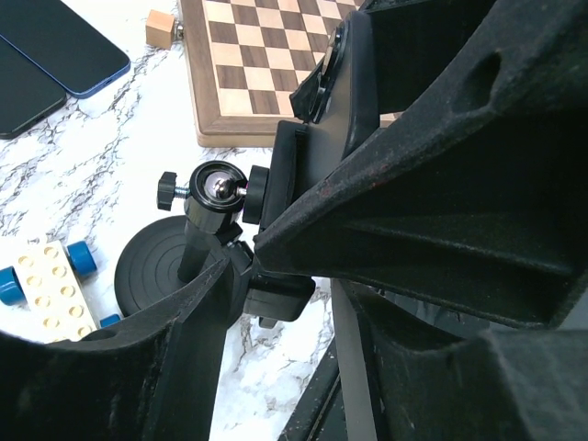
Which of the phone or the small wooden block at <161, 28> would a right-to-left scan of the image pass over first?
A: the small wooden block B: the phone
B
Were the wrist camera rolled upside down about its lens axis, would the phone show up to the right or left of the small wooden block at <161, 28>?
A: left B: right
A
To bring the camera into contact with one of the phone or the small wooden block at <161, 28>, which needs more travel?
A: the small wooden block B: the phone
A
Suppose a depth sensor read the small wooden block at <161, 28> as exactly as far away as the phone, and the reading for the phone was accurate. Was the reading for the small wooden block at <161, 28> too low or too high?
A: too high B: too low
B
